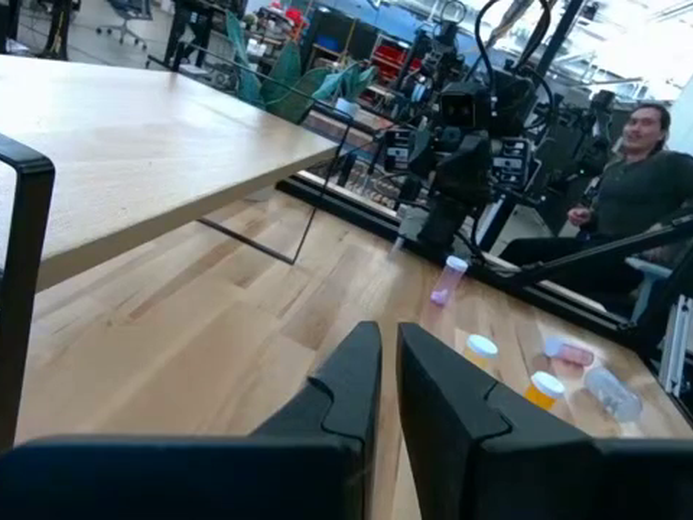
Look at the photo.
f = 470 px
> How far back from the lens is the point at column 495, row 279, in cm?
75.5 cm from the camera.
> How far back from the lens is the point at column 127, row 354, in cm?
32.3 cm from the camera.
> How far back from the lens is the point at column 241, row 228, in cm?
57.9 cm from the camera.
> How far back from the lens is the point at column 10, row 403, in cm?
14.4 cm from the camera.
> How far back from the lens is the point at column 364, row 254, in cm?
66.4 cm from the camera.
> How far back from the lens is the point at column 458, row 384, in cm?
7.3 cm from the camera.
